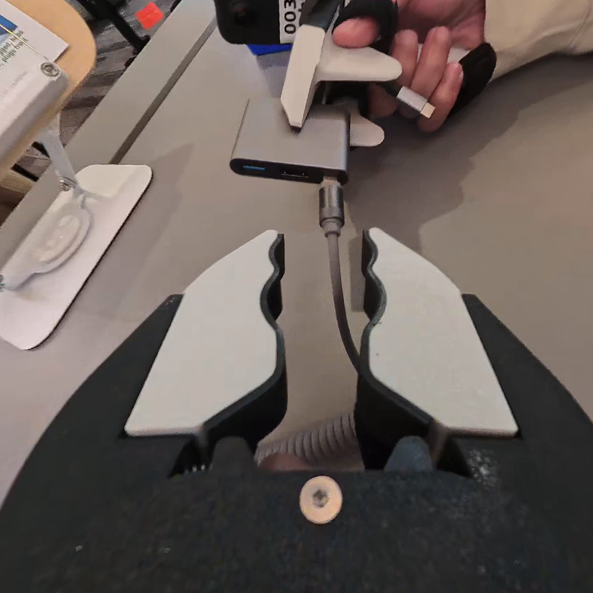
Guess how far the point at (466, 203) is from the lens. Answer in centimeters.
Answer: 21.6 cm
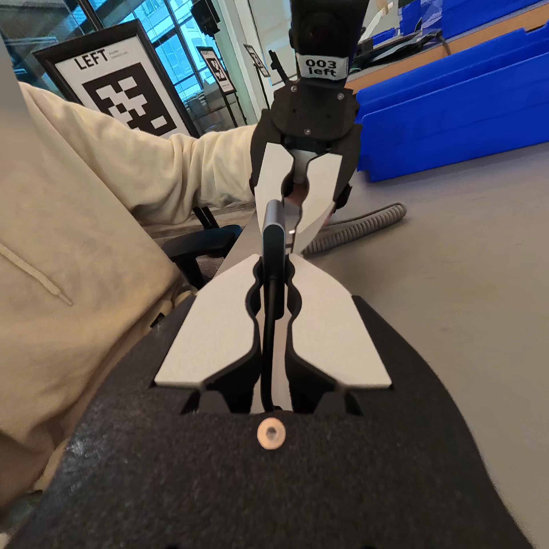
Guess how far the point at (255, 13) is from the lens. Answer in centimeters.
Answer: 372.0 cm
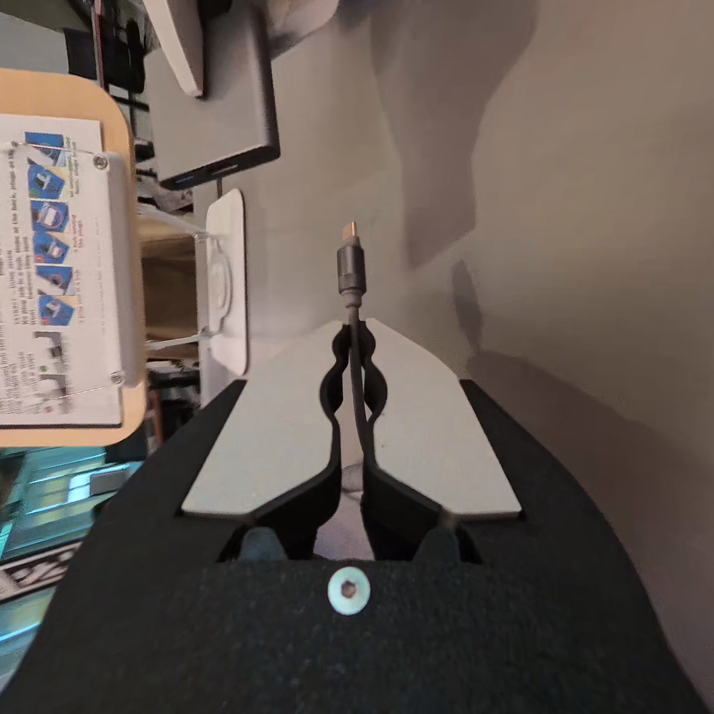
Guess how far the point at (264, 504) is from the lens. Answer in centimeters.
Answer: 6.4 cm
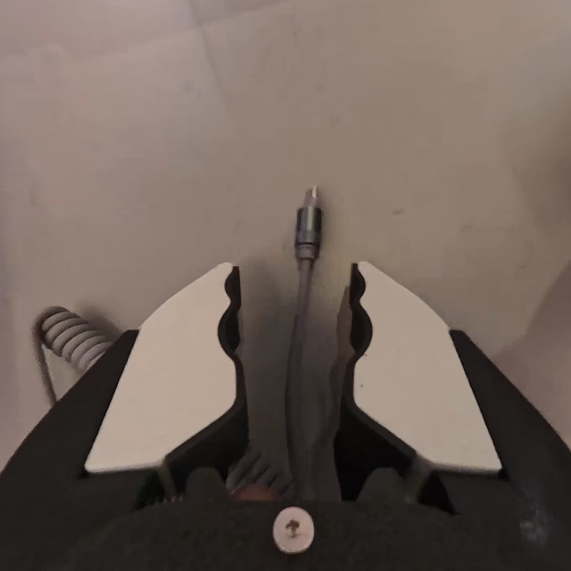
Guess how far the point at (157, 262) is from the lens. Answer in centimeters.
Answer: 17.1 cm
